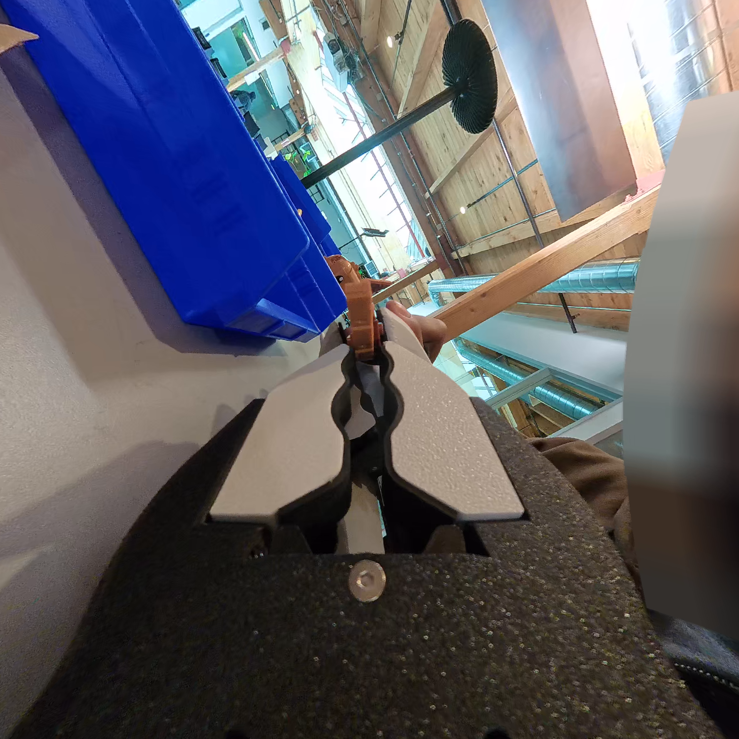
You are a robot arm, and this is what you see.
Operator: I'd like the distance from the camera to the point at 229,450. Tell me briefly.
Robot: I'd say 7.8 centimetres.
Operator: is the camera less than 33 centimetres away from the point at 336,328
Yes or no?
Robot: Yes.
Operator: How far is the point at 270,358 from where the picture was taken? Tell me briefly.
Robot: The depth is 33.5 centimetres.
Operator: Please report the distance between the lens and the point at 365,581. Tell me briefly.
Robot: Estimated at 5.2 centimetres.
